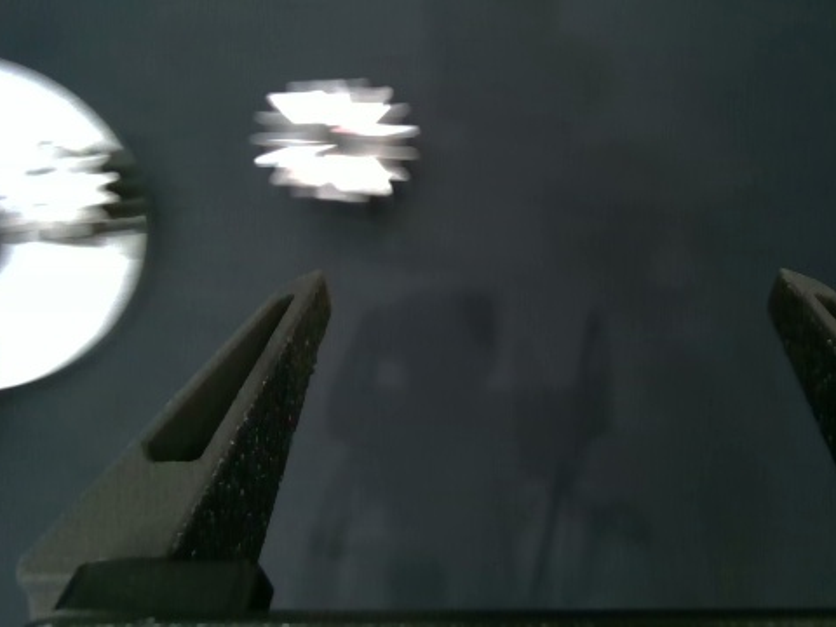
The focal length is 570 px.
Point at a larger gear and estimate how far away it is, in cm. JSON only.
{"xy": [337, 140], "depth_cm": 23.0}
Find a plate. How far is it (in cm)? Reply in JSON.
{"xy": [37, 296], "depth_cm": 23.3}
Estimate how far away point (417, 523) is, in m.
0.263
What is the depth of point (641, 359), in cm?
27.2
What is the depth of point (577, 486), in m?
0.271
